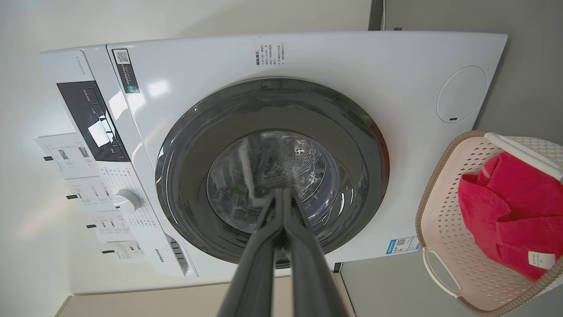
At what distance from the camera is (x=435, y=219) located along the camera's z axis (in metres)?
0.415

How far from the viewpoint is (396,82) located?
1.194 feet

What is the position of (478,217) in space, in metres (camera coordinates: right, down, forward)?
(0.328, 0.099, 0.348)

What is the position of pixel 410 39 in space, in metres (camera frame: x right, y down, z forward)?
(0.201, -0.184, 0.329)

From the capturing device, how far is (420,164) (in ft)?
1.487

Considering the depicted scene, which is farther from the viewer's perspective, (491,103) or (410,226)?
(410,226)

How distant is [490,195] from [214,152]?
1.488 ft

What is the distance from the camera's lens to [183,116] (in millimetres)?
348

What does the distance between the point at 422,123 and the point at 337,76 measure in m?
0.199

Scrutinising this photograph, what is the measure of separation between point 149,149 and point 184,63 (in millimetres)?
171

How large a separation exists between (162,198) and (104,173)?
0.137 metres

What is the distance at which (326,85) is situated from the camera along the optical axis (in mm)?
350

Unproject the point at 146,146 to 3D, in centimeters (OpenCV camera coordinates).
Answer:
(-24.5, -2.1, 38.8)

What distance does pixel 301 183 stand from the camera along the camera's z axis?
0.509 metres

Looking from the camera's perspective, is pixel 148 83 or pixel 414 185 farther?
pixel 414 185

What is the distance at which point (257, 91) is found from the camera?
32.8 centimetres

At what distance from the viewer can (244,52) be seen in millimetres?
320

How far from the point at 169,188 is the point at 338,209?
0.361 m

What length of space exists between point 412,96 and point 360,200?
22.6 centimetres

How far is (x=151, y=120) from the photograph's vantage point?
14.33 inches
